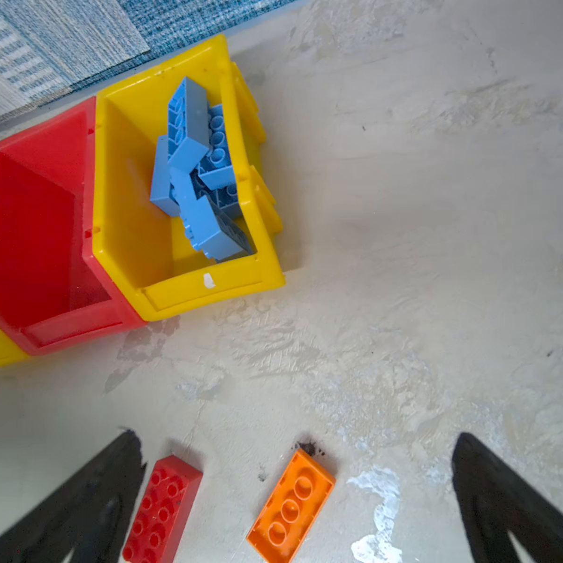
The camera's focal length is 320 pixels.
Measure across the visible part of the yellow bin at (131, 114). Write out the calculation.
True size ≈ 18.3 cm
Opposite edges: (146, 71), (209, 303)
Size in the image = √((209 - 146)² + (303 - 71)²) = 240 px
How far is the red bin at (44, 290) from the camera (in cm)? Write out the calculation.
True size ≈ 18.4 cm
Opposite edges: (18, 134), (66, 347)
Size in the image = √((66 - 18)² + (347 - 134)²) = 218 px
Distance from the camera = focal length · true size / size in the image = 320 · 18.4 / 218 = 27.0 cm
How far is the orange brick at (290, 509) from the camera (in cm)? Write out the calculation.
True size ≈ 3.3 cm
Opposite edges: (269, 497), (313, 522)
Size in the image = √((313 - 269)² + (522 - 497)²) = 51 px
Distance from the camera = focal length · true size / size in the image = 320 · 3.3 / 51 = 20.7 cm
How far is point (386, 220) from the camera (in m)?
0.258
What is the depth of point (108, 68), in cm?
42.0
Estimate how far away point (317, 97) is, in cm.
30.3
